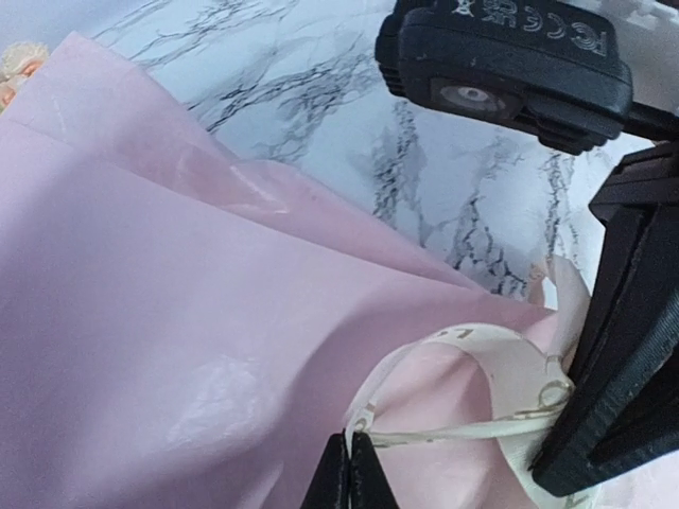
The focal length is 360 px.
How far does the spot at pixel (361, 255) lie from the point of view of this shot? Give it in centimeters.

about 14.5 cm

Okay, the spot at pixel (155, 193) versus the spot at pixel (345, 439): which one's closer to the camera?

the spot at pixel (345, 439)

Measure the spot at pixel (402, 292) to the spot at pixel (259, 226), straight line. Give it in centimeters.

about 6.2 cm

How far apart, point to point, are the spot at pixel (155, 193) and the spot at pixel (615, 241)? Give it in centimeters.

about 16.8 cm

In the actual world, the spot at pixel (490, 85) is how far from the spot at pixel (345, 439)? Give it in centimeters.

about 9.0 cm

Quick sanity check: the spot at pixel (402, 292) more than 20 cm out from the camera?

no

